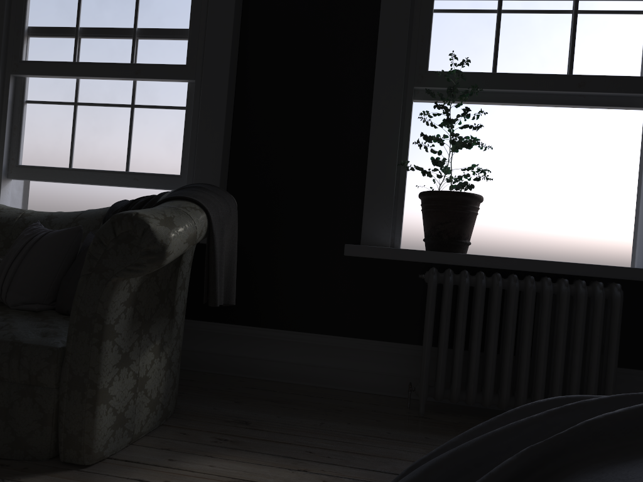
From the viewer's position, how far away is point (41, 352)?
2.06 m

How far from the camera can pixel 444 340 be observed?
120 inches

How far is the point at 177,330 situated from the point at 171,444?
0.54 metres

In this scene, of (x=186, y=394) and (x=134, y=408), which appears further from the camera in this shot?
(x=186, y=394)

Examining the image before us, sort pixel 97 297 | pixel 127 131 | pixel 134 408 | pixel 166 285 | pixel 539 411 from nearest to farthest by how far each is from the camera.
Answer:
pixel 539 411 < pixel 97 297 < pixel 134 408 < pixel 166 285 < pixel 127 131

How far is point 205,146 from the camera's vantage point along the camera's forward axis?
3.58 m

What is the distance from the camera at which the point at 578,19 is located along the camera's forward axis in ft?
10.6

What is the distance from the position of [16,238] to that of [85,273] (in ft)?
4.77

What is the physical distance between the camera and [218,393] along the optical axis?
318 cm

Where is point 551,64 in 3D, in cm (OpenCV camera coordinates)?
(135, -110, 327)

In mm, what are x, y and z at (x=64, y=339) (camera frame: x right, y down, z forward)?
(-993, 337, 2154)

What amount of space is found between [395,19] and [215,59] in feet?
3.80

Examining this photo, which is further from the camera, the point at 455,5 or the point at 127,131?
the point at 127,131

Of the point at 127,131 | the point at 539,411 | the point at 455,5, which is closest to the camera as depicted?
the point at 539,411

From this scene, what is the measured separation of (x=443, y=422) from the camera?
117 inches

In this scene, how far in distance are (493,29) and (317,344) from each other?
7.22 ft

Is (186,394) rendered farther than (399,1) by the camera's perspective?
No

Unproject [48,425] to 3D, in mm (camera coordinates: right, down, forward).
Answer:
(-1008, 641, 2053)

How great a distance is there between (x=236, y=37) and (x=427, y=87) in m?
1.29

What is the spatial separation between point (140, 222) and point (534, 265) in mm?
2128

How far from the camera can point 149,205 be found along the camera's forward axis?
2.96 metres

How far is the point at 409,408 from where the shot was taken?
3.19m

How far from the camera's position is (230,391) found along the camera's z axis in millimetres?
3223
